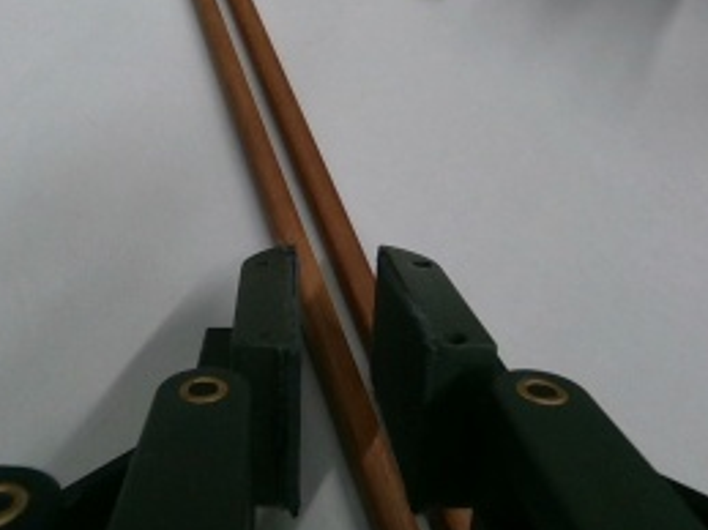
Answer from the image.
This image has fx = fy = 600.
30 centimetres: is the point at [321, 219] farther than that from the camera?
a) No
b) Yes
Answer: a)
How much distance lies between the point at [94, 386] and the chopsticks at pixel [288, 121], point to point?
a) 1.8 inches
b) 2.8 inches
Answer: b)
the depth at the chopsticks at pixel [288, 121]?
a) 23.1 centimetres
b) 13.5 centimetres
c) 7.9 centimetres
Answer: b)
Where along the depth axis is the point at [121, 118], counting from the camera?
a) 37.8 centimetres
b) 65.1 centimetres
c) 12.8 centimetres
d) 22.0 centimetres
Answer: c)
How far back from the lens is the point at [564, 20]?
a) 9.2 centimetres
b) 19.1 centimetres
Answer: b)
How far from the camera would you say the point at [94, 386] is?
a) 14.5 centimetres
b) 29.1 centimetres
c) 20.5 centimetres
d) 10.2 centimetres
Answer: d)
